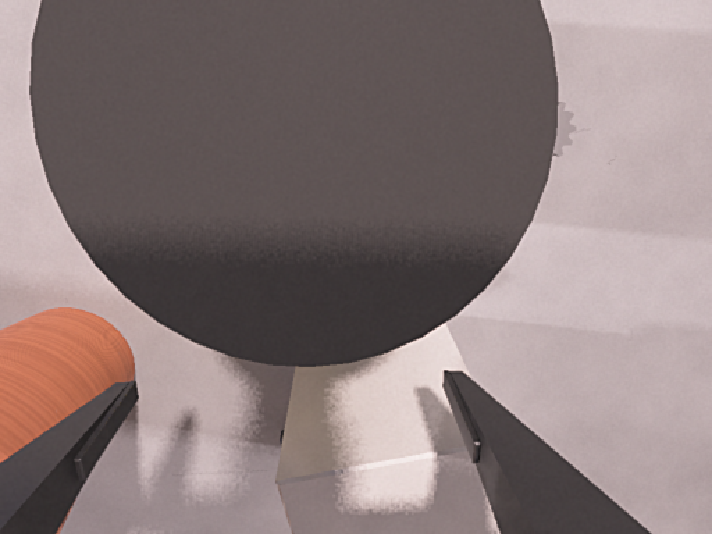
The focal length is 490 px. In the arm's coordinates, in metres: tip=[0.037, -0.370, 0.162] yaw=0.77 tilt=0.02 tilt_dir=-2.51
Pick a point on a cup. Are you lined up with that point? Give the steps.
Cup: pixel (56, 371)
Spot straight below the gripper: (310, 279)
Gap right in the image ≈ -0.080 m
Gap up in the image ≈ -0.013 m
Image right, in the arm's axes = (cos(yaw), sin(yaw)) = (cos(0.77), sin(0.77)) = (0.718, 0.696)
Image up, in the arm's axes = (-sin(yaw), cos(yaw)) = (-0.696, 0.718)
Move = gap right × image right + gap up × image up = -0.080 × (0.718, 0.696) + (-0.013) × (-0.696, 0.718) = (-0.048, -0.065) m
Target = tip + move = (0.037, -0.370) + (-0.048, -0.065) = (-0.011, -0.435) m
Length of the move = √((-0.048)² + (-0.065)²) = 0.081 m
Lined up (within 0.02 m)? 0.081 ≥ 0.02, so no
